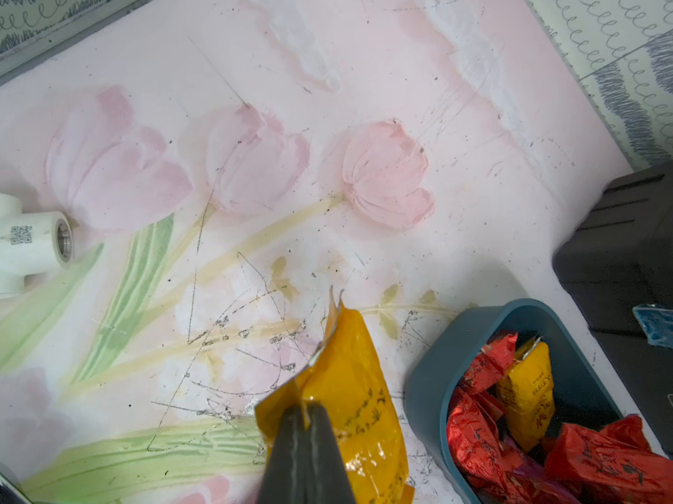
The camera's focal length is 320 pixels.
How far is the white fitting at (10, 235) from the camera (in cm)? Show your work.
Physical span ≈ 6.0 cm
Edges: (10, 196), (11, 296)
Span in pixels = √((11 − 10)² + (296 − 196)²) = 100 px
Distance from the camera = focal length × physical span / span in pixels = 320 × 6.0 / 100 = 19.2 cm
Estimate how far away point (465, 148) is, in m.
0.366
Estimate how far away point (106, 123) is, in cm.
25.3
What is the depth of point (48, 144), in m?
0.239
